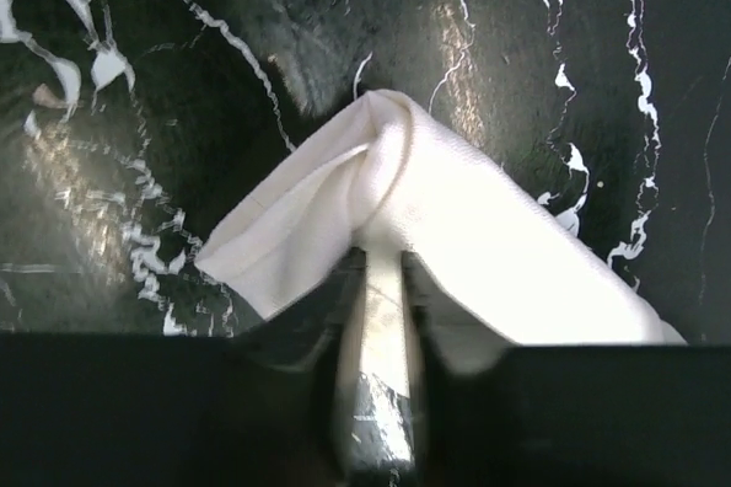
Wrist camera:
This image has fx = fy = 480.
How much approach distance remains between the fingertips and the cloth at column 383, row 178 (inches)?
0.7 in more.
